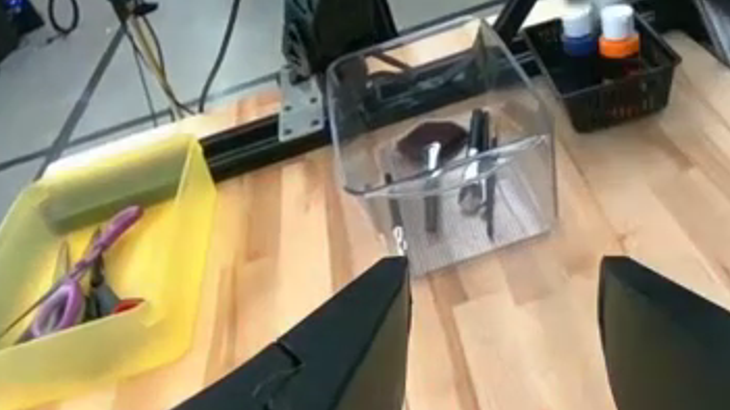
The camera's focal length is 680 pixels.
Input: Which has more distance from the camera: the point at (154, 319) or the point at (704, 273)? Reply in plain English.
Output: From the camera's viewpoint, the farther of the point at (704, 273) and the point at (154, 319) is the point at (154, 319).
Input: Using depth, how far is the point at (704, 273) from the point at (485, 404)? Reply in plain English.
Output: distance from the point at (704, 273) to the point at (485, 404) is roughly 0.172 m
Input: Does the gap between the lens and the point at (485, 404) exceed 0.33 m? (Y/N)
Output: Y
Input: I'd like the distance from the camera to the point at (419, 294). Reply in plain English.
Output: The distance from the camera to the point at (419, 294) is 0.514 m.
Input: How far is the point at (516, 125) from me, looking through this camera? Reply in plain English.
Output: The estimated depth of the point at (516, 125) from the camera is 0.604 m.
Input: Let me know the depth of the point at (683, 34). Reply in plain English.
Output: From where the picture was taken, the point at (683, 34) is about 0.669 m away.
